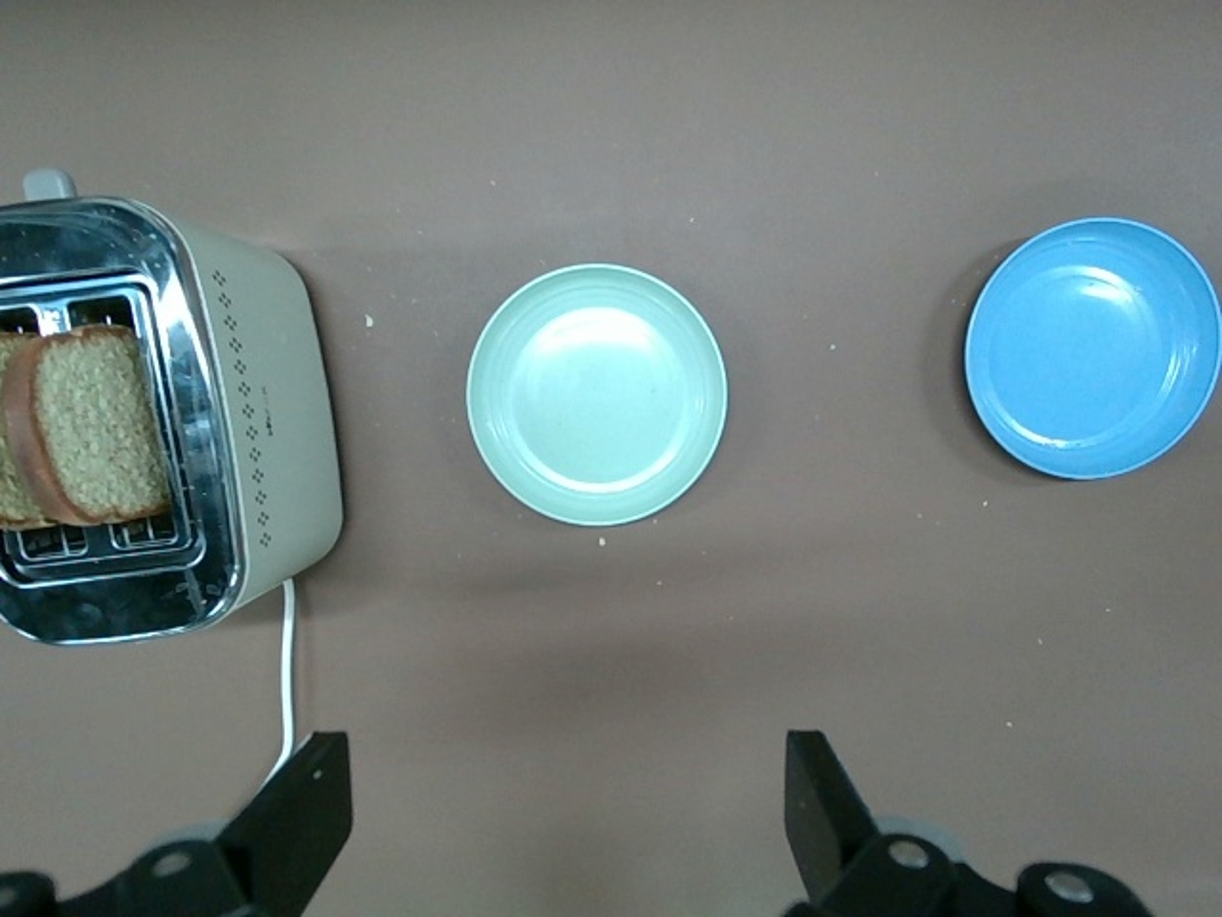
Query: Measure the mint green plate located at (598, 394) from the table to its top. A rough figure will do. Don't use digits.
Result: Nineteen millimetres.
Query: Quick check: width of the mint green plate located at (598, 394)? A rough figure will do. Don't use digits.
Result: One hundred ninety-eight millimetres.
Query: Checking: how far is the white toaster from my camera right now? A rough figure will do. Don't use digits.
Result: Four hundred thirty millimetres.
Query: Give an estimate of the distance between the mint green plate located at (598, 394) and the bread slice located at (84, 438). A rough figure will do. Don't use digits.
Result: Three hundred thirty-three millimetres.
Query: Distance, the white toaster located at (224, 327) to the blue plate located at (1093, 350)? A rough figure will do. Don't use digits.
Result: Six hundred twenty-two millimetres.
